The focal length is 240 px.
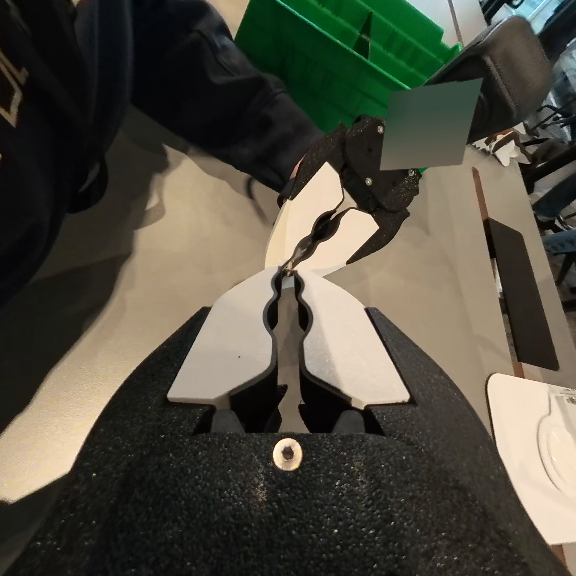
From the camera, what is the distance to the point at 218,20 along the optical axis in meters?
0.214

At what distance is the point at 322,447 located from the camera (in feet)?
0.163

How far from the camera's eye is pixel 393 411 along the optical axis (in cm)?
6.0

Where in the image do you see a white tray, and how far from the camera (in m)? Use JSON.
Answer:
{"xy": [514, 421], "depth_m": 0.297}

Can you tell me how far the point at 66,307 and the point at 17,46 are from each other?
0.473 ft

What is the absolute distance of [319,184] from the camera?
0.553ft

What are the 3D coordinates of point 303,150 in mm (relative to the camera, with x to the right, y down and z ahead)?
(16, -136, 239)

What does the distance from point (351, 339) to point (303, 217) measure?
0.350 ft

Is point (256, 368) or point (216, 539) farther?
point (256, 368)

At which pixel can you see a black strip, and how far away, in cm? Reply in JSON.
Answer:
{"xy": [523, 296], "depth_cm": 39.9}

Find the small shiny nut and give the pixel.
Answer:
(288,270)

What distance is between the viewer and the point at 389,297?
291 millimetres

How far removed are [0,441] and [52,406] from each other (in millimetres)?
26

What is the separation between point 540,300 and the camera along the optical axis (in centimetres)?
41.5

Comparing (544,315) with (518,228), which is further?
(518,228)

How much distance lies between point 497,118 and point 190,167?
9.59 inches

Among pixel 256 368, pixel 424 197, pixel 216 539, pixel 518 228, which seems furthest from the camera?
pixel 518 228

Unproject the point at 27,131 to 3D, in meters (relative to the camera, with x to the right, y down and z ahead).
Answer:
(-0.121, -0.073, 0.113)

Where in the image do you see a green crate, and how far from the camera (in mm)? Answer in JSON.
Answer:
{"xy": [343, 46], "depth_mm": 227}

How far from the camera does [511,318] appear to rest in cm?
36.8

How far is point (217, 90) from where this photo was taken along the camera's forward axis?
8.49 inches
